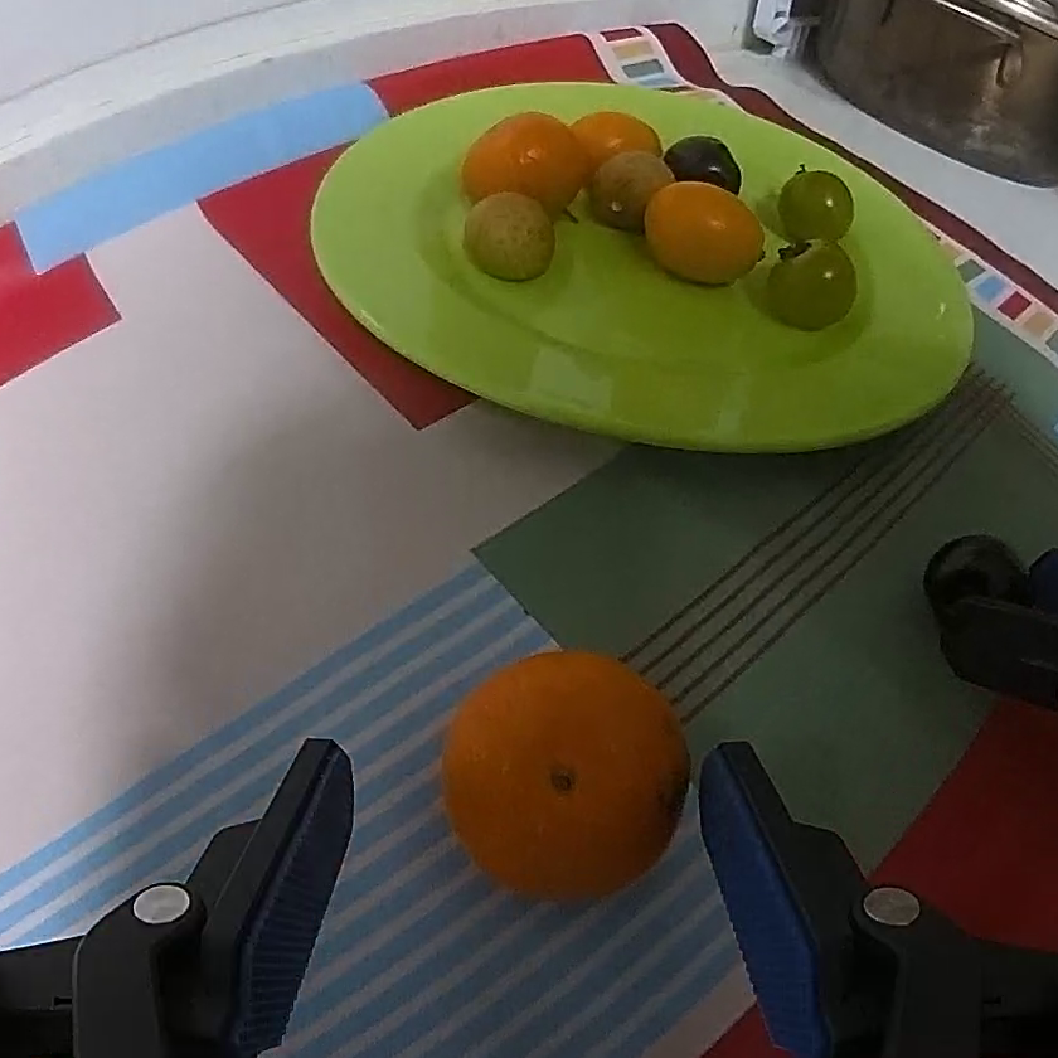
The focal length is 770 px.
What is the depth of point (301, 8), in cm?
25.2
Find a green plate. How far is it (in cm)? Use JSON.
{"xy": [601, 344], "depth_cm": 20.8}
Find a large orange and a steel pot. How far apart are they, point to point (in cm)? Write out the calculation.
Large orange: pixel (567, 760), depth ≈ 11.1 cm
Steel pot: pixel (951, 54), depth ≈ 29.8 cm
Difference in the image plane ≈ 36.9 cm
Depth difference = 29.8 − 11.1 = 18.7 cm
Straight-line distance = √(difference in the image plane² + depth difference²) = √(36.9² + 18.7²) = 41.4 cm
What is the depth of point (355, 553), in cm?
17.0
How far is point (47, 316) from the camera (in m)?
0.211
